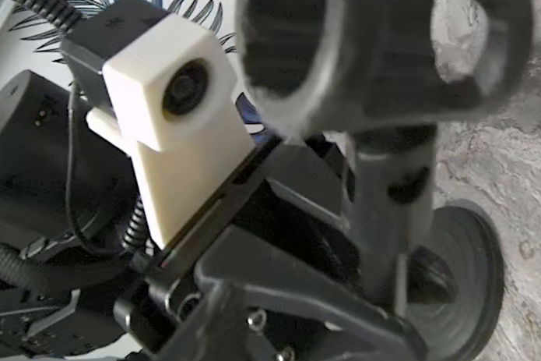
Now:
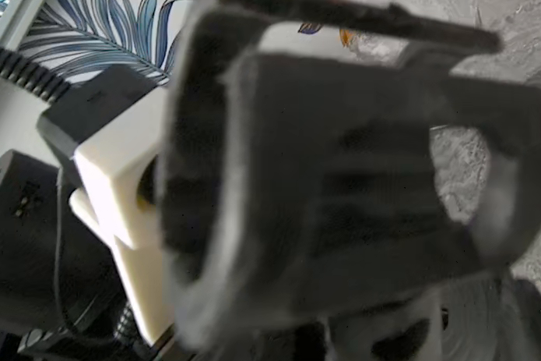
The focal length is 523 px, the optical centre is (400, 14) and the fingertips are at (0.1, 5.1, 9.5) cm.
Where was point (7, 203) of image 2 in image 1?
[27, 113]
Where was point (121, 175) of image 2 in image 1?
[151, 82]
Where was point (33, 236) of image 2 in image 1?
[48, 149]
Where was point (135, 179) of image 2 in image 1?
[163, 86]
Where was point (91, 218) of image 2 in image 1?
[111, 129]
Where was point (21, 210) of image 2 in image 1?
[40, 121]
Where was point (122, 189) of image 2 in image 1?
[152, 95]
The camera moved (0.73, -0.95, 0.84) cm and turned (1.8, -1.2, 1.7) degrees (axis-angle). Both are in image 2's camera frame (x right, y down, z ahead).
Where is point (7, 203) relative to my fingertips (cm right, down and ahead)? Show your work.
In image 1: (27, 113)
Lens distortion: small, but non-square pixels can throw off triangulation
Depth ≈ 21.3 cm
Right of the camera ≈ -16.0 cm
Down from the camera ≈ 7.2 cm
From the fingertips = (right, down, depth) − fingertips = (-16.0, 7.2, 21.3) − (0.1, 5.1, 9.5) = (-16.1, 2.1, 11.8) cm
Between the fingers? no
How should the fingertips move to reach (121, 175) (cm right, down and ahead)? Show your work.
In image 1: (151, 82)
Lens distortion: small, but non-square pixels can throw off triangulation
Depth ≈ 14.8 cm
Right of the camera ≈ -7.9 cm
Down from the camera ≈ 4.3 cm
From the fingertips = (right, down, depth) − fingertips = (-7.9, 4.3, 14.8) − (0.1, 5.1, 9.5) = (-8.0, -0.8, 5.3) cm
Between the fingers? no
